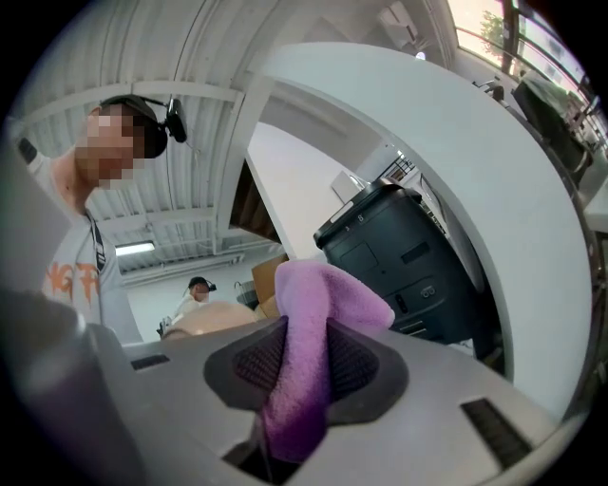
Find the distance between the surface at [316, 216] and the camera. [inches] ~49.7 in.
Does the cloth @ [318, 333] or the surface at [383, 261] sit farther from the camera? The surface at [383, 261].
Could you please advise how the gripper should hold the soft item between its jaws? Gently but firmly, without tearing it.
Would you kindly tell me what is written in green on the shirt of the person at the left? The lettering on that person's shirt is actually orange, not green.
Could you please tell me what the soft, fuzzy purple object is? It looks like a purple cloth.
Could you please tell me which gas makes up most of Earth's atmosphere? Nitrogen.
What's the z-distance of the surface at [336, 371] from the camera (inches)? ~3.3 in.
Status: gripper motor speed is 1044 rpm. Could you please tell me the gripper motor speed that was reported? The reported gripper motor speed is 1044 rpm.
